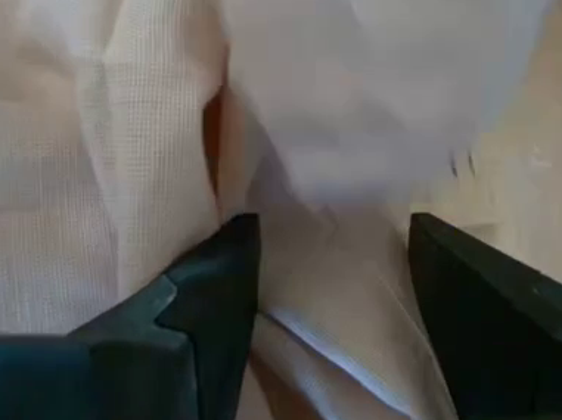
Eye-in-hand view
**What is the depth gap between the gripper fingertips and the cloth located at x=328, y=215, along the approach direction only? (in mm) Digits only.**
9

